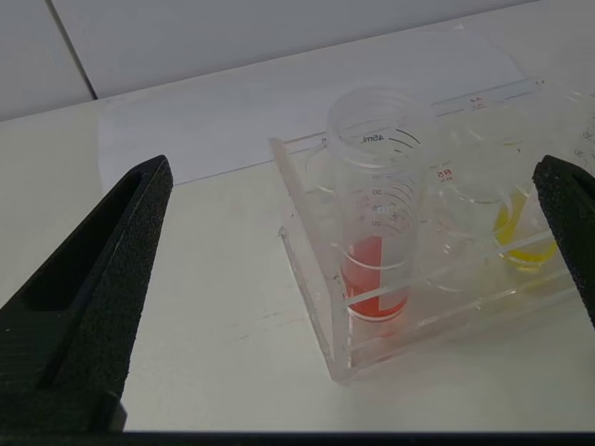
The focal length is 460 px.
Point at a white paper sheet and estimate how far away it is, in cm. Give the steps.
Pixel: (203, 120)
Edge pixels: (98, 151), (507, 57)
Apparent size = √((507 − 98)² + (151 − 57)²) = 420 px
Real size ≈ 31.0 cm
Depth = focal length × real size ÷ apparent size = 460 × 31.0 ÷ 420 = 34.0 cm
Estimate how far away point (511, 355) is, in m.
0.210
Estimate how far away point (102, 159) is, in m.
0.302
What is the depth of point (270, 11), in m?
0.356
